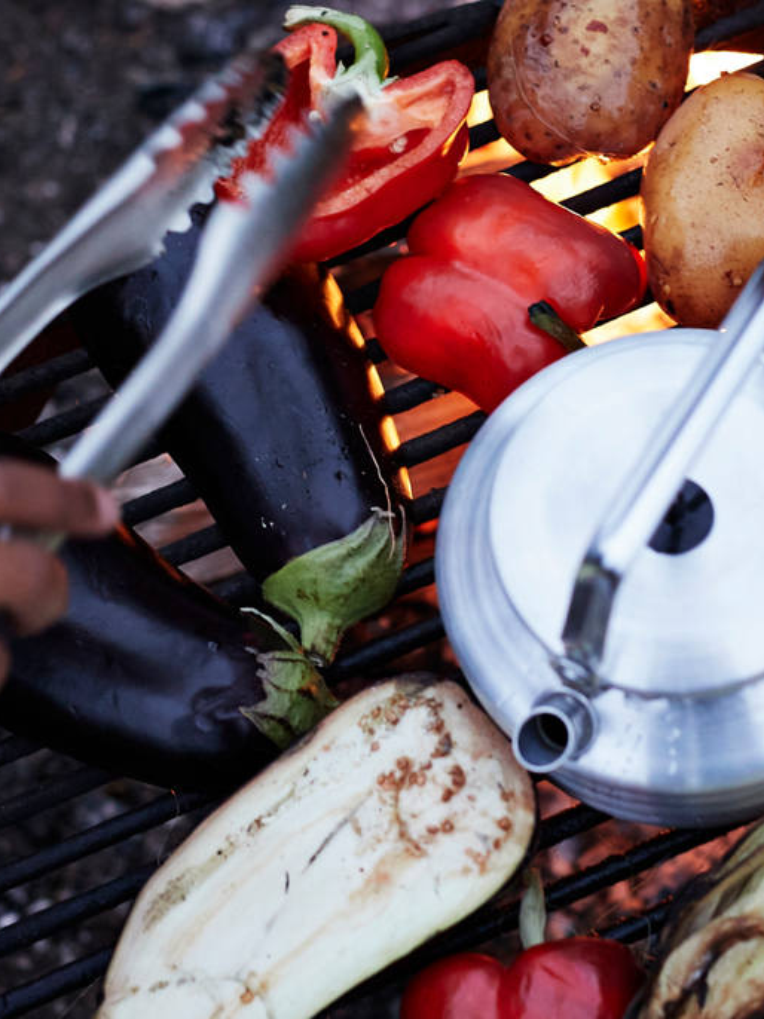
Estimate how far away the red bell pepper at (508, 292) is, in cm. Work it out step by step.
Endpoints: (430, 202), (626, 313)
Actual span: about 7.7 cm
Apparent span = sqrt((626 - 430)^2 + (313 - 202)^2) = 225 px
Focal length: about 2800 px
Distance = focal length * actual span / apparent span = 2800 * 7.7 / 225 = 95.8 cm
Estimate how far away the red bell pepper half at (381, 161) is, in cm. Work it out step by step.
Endpoints: (381, 40), (294, 261)
Actual span: about 8.1 cm
Apparent span = sqrt((381 - 294)^2 + (261 - 40)^2) = 238 px
Distance = focal length * actual span / apparent span = 2800 * 8.1 / 238 = 95.3 cm
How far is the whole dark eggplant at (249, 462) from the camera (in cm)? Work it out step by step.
Endpoints: (88, 297), (289, 743)
Actual span: about 16.4 cm
Apparent span = sqrt((289 - 88)^2 + (743 - 297)^2) = 489 px
Distance = focal length * actual span / apparent span = 2800 * 16.4 / 489 = 93.9 cm
